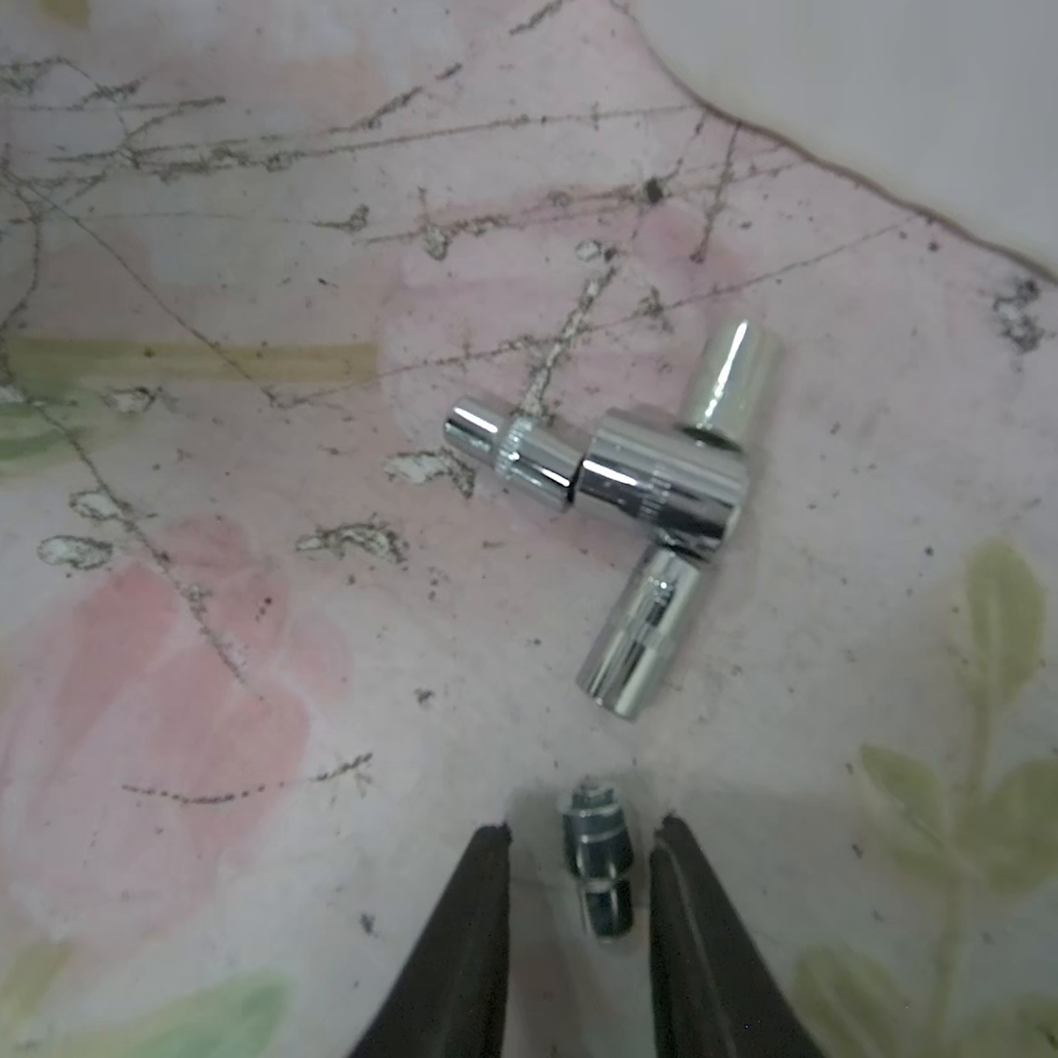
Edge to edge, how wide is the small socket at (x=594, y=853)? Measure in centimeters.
1.1 centimeters.
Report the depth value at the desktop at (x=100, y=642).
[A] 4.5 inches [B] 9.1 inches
A
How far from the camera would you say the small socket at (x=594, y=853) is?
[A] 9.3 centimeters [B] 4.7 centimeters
A
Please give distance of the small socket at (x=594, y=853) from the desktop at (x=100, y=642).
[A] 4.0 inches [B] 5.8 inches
A
